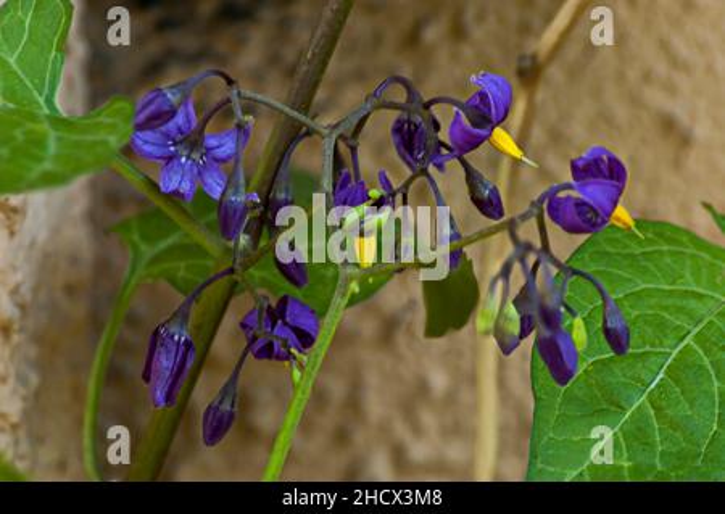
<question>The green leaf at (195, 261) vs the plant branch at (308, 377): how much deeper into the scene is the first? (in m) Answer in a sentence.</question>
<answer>The additional distance from the camera to the green leaf at (195, 261), beyond the plant branch at (308, 377), is 0.090 m.</answer>
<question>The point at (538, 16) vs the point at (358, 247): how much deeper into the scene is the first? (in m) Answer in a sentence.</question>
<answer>The additional distance from the camera to the point at (538, 16), beyond the point at (358, 247), is 0.149 m.</answer>
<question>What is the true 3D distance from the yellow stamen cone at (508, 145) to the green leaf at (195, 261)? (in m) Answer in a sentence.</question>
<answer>A straight line from the yellow stamen cone at (508, 145) to the green leaf at (195, 261) would be 0.085 m long.</answer>
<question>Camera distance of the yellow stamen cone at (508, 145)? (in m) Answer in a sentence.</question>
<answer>The range from the camera to the yellow stamen cone at (508, 145) is 0.259 m.</answer>
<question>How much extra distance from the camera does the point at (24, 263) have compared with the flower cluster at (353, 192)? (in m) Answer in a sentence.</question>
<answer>Measured from the camera, the point at (24, 263) sits behind the flower cluster at (353, 192) by 0.080 m.</answer>
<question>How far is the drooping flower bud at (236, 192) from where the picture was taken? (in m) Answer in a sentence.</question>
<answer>The depth of the drooping flower bud at (236, 192) is 0.248 m.</answer>
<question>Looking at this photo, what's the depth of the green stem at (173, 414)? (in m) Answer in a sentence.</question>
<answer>The green stem at (173, 414) is at a depth of 0.289 m.</answer>
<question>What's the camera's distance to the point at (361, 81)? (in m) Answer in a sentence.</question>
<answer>The image puts the point at (361, 81) at a depth of 0.390 m.</answer>
